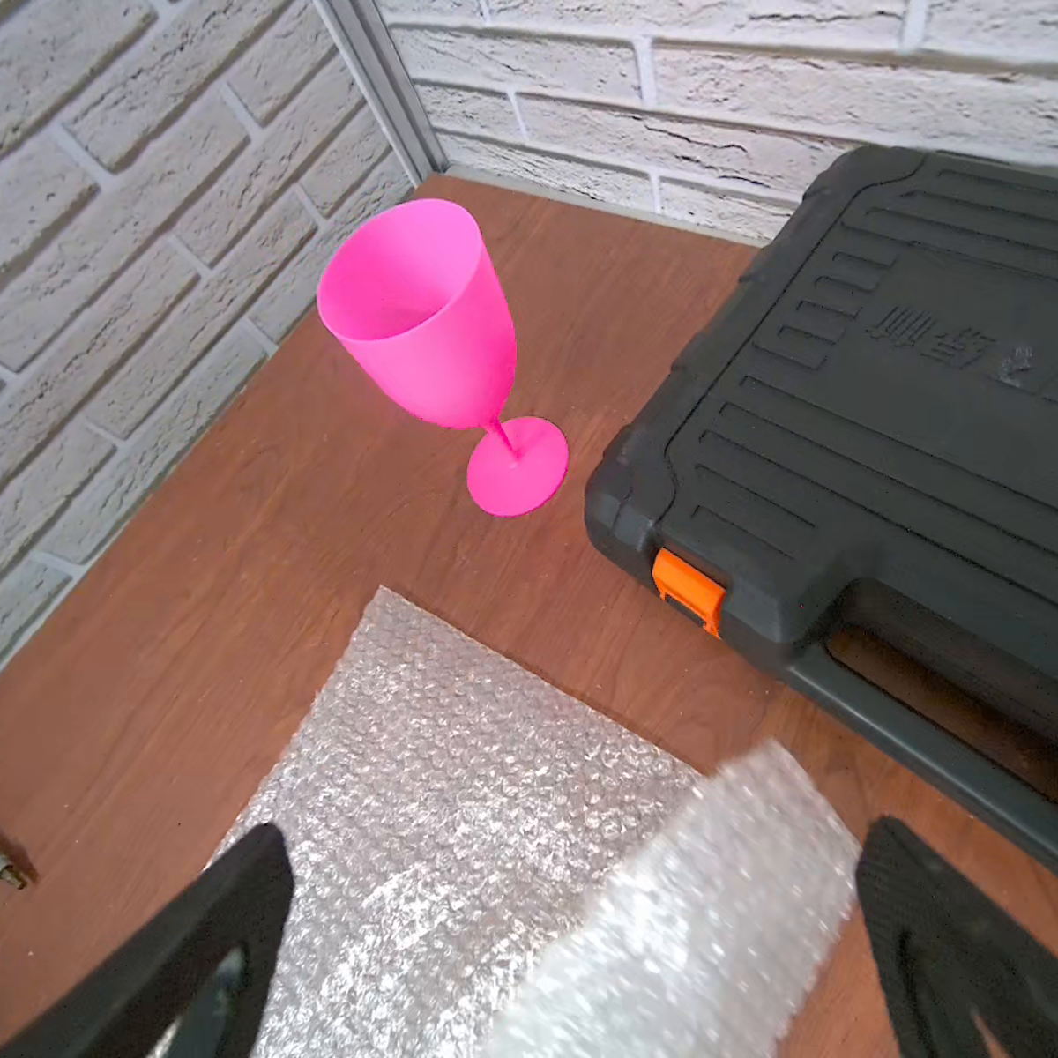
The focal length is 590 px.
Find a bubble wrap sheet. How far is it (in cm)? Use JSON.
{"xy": [457, 795], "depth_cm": 32.2}
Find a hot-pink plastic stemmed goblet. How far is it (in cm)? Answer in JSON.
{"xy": [409, 284], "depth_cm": 32.6}
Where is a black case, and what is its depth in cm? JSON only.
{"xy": [1050, 428], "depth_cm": 24.4}
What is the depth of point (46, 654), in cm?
46.5
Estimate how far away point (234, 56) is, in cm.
50.8
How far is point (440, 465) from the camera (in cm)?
43.1
